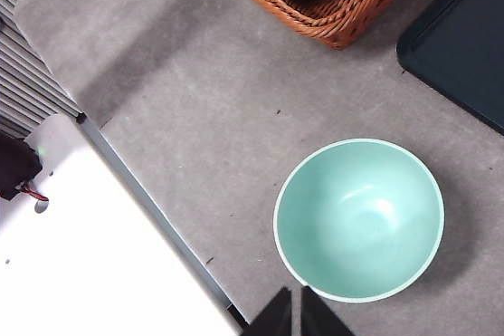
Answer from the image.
Planning a pinch grasp: is the teal bowl narrower than the 3 inches finger gap?
=> no
At what distance from the camera does the teal bowl appear? Report lengths in inches.
=> 13.3 inches
